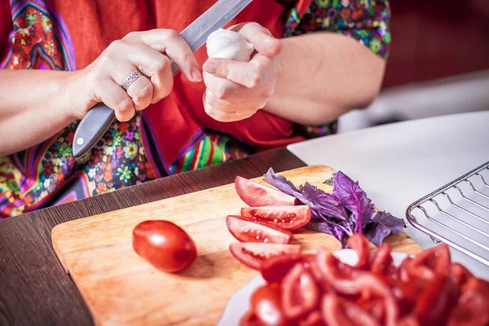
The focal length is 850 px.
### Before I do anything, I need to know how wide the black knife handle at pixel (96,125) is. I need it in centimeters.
2.5

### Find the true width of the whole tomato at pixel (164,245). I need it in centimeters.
4.0

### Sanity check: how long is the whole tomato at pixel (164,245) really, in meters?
0.058

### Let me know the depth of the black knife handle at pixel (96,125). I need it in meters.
0.804

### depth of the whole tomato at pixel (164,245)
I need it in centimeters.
71.7

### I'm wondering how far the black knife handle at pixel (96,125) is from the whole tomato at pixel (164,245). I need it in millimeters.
154

